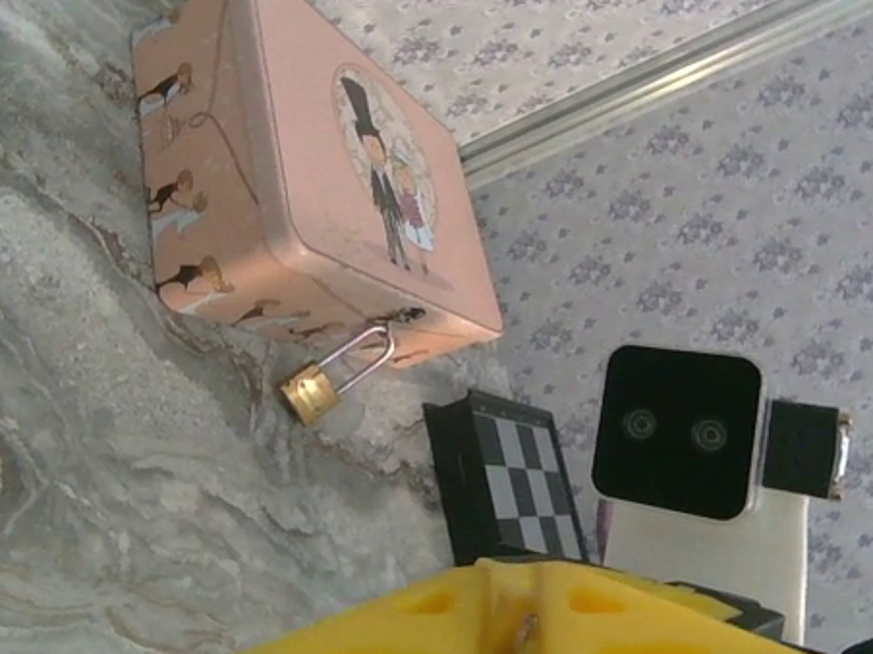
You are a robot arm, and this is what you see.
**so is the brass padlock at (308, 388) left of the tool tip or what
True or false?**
true

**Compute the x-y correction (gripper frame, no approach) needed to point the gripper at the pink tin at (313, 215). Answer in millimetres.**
left by 92 millimetres and down by 39 millimetres

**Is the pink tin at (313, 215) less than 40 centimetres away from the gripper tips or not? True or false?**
true

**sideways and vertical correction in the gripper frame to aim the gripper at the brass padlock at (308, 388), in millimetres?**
left by 111 millimetres and down by 147 millimetres

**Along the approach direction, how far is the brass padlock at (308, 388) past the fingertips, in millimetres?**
300 millimetres

